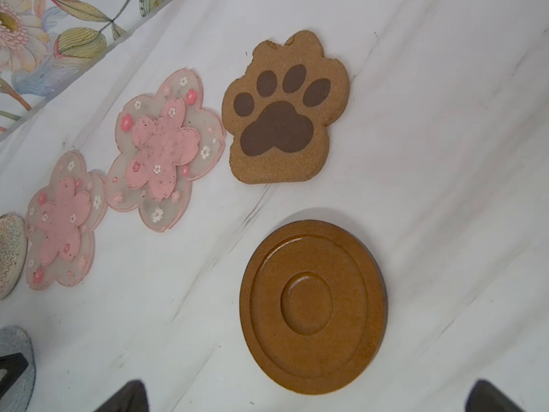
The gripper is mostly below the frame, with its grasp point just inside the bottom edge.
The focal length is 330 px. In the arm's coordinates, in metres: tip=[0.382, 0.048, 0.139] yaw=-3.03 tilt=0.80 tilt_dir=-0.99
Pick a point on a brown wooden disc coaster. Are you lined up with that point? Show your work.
Brown wooden disc coaster: pixel (312, 306)
Going straight down, the gripper lands at: (383, 343)
Error right in the picture ≈ -0.049 m
Error up in the picture ≈ 0.021 m
Picture right, in the arm's axes = (cos(yaw), sin(yaw)) = (cos(-3.03), sin(-3.03)) = (-0.994, -0.111)
Picture up, in the arm's axes = (-sin(yaw), cos(yaw)) = (0.111, -0.994)
Move = error right × picture right + error up × picture up = -0.049 × (-0.994, -0.111) + 0.021 × (0.111, -0.994) = (0.051, -0.015) m
Goal = tip + move = (0.382, 0.048) + (0.051, -0.015) = (0.433, 0.033) m
Length of the move = √(0.051² + (-0.015)²) = 0.053 m
Lined up (within 0.02 m)? 0.053 ≥ 0.02, so no
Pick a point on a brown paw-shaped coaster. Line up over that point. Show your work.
Brown paw-shaped coaster: pixel (284, 114)
Going straight down, the gripper lands at: (383, 343)
Error right in the picture ≈ -0.069 m
Error up in the picture ≈ 0.162 m
Picture right, in the arm's axes = (cos(yaw), sin(yaw)) = (cos(-3.03), sin(-3.03)) = (-0.994, -0.111)
Picture up, in the arm's axes = (-sin(yaw), cos(yaw)) = (0.111, -0.994)
Move = error right × picture right + error up × picture up = -0.069 × (-0.994, -0.111) + 0.162 × (0.111, -0.994) = (0.087, -0.153) m
Goal = tip + move = (0.382, 0.048) + (0.087, -0.153) = (0.469, -0.105) m
Length of the move = √(0.087² + (-0.153)²) = 0.176 m
Lined up already (within 0.02 m)? 0.176 ≥ 0.02, so no
